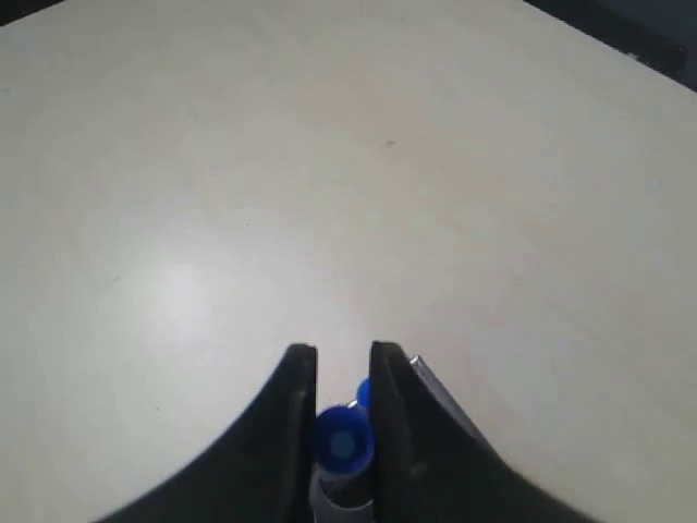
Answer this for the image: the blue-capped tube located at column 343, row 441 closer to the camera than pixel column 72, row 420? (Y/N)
Y.
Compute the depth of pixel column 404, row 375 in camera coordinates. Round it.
4 in.
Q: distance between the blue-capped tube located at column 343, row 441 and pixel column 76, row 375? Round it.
11 in.
